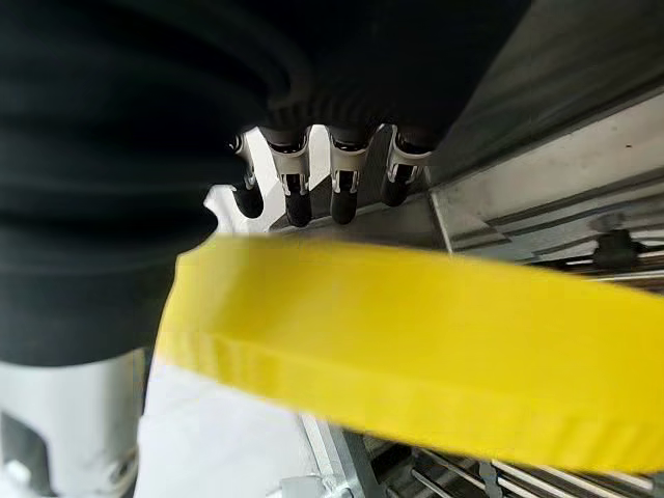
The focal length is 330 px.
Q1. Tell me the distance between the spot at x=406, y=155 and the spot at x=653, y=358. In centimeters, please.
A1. 10 cm

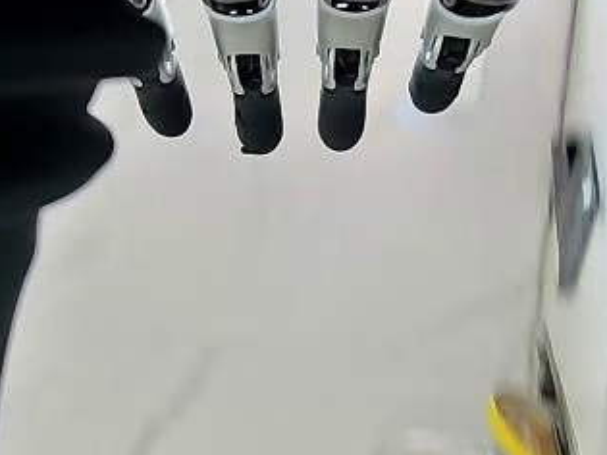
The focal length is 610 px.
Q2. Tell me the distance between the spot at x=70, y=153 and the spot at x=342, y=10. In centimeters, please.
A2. 9 cm

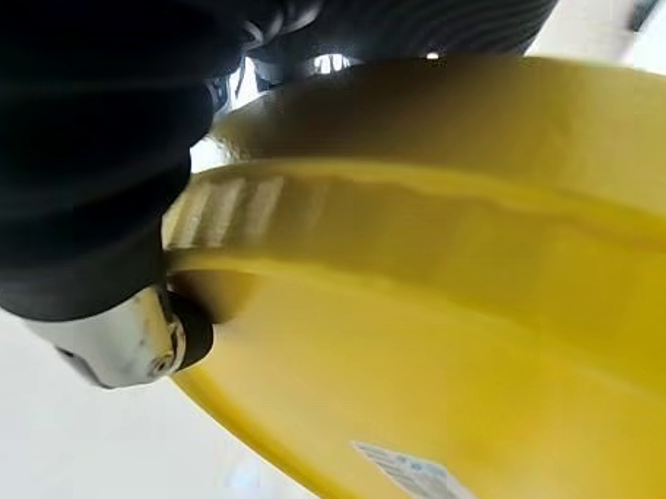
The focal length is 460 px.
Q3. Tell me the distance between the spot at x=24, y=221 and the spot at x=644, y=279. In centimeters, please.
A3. 7 cm

